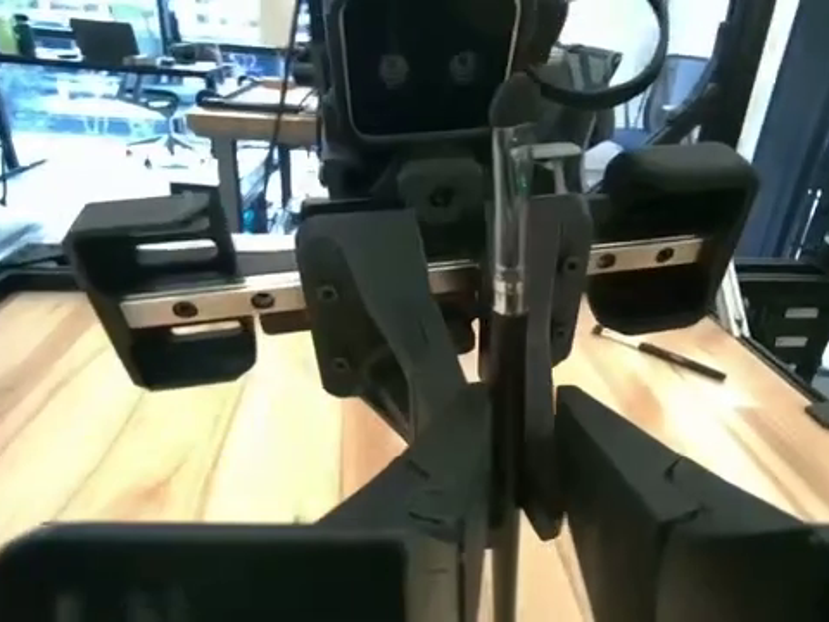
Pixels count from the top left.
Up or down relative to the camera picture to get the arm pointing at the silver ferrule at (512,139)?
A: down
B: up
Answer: B
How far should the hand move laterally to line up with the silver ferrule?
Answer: left: 4 millimeters
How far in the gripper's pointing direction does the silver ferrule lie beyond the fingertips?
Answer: 5 millimeters
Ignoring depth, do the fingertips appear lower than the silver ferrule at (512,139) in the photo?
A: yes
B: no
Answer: A
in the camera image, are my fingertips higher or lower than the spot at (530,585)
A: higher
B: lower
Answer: A
